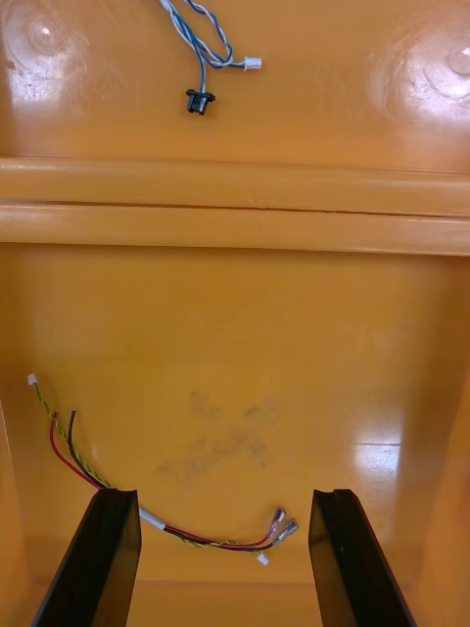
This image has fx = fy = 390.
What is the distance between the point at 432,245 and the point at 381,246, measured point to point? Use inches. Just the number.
0.8
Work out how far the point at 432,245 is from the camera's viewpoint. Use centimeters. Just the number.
15.4
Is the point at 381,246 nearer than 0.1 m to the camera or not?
no
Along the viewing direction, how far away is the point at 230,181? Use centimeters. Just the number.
14.6
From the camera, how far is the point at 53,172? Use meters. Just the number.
0.144
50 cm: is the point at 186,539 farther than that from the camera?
no
